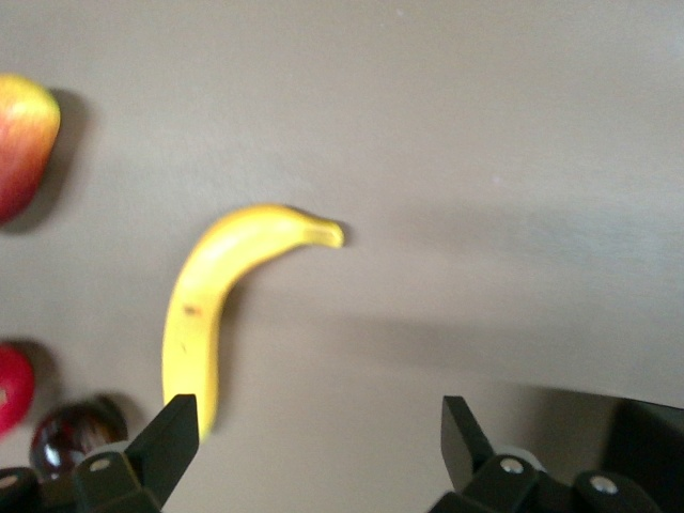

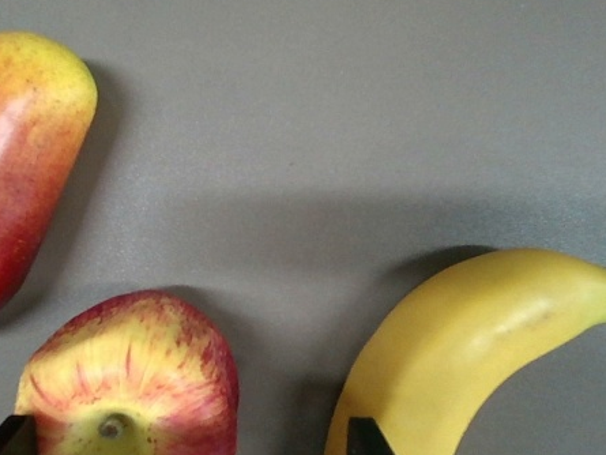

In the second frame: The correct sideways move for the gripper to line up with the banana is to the right.
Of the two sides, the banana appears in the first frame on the left.
